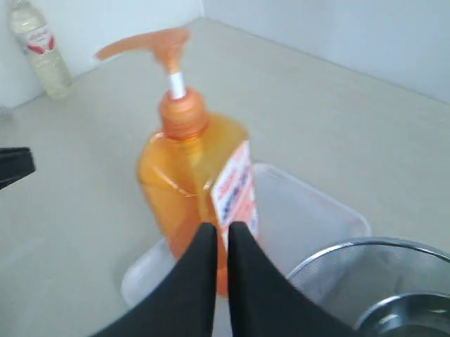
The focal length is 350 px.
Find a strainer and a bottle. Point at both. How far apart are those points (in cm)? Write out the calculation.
Strainer: pixel (355, 277), depth ≈ 35.3 cm
Bottle: pixel (195, 171), depth ≈ 27.0 cm
Offset in the image plane ≈ 19.1 cm
Depth offset = 35.3 - 27.0 = 8.3 cm
Total distance = √(offset in the image plane² + depth offset²) = √(19.1² + 8.3²) = 20.8 cm
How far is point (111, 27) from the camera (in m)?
0.810
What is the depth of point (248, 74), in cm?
72.9
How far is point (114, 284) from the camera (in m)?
0.431
